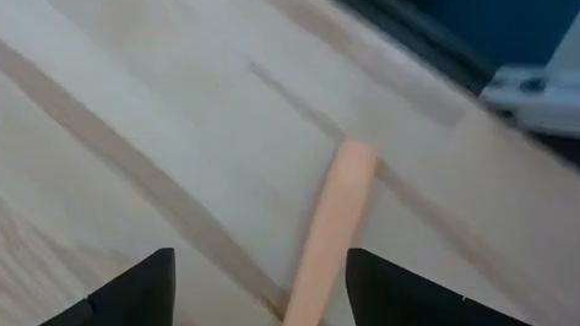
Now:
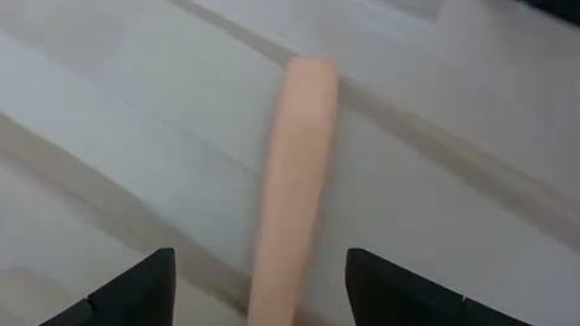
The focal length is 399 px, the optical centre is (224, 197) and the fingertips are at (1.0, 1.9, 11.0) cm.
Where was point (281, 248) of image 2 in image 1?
[317, 275]
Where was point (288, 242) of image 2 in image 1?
[323, 271]
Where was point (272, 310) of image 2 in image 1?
[303, 319]
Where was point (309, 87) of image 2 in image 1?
[355, 163]
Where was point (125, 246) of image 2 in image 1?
[191, 248]
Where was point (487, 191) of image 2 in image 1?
[474, 264]
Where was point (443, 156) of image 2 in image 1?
[445, 231]
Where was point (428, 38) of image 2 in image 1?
[445, 141]
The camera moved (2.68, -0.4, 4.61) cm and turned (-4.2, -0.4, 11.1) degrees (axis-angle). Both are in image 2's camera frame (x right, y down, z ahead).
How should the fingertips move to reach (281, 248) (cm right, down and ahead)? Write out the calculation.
Same point in image 1: (317, 275)
Lens distortion: small
Corrected for the turn = (317, 275) rotated by (4.2, 0.4, -11.1) degrees = (329, 226)
Shift in x = 329 - 281 = 48 px
Pixels from centre = 329 - 224 = 105 px
Depth = (focal length * move right - pixels from centre * move ahead) / shift = (399 * 2.68 - 105 * 4.61) / 48 = (1069.32 - 484.05) / 48 = 585.27 / 48 = 12.2 cm
Right of the camera = (x - centre x) * depth / focal length = (281 - 224) * 12.2 / 399 = 1.7 cm
Down from the camera = (y - centre y) * depth / focal length = (248 - 197) * 12.2 / 399 = 1.6 cm
From the fingertips = (right, down, depth) - fingertips = (1.7, 1.6, 12.2) - (1.0, 1.9, 11.0) = (0.7, -0.3, 1.2) cm
Between the fingers? maybe
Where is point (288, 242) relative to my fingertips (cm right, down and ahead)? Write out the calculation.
Same point in image 1: (323, 271)
Lens distortion: small
Corrected for the turn = (323, 271) rotated by (4.2, 0.4, -11.1) degrees = (335, 221)
Shift in x = 335 - 288 = 47 px
Pixels from centre = 335 - 224 = 111 px
Depth = (focal length * move right - pixels from centre * move ahead) / shift = (399 * 2.68 - 111 * 4.61) / 47 = (1069.32 - 511.71) / 47 = 557.61 / 47 = 11.9 cm
Right of the camera = (x - centre x) * depth / focal length = (288 - 224) * 11.9 / 399 = 1.9 cm
Down from the camera = (y - centre y) * depth / focal length = (242 - 197) * 11.9 / 399 = 1.3 cm
From the fingertips = (right, down, depth) - fingertips = (1.9, 1.3, 11.9) - (1.0, 1.9, 11.0) = (0.9, -0.6, 0.9) cm
Between the fingers? maybe
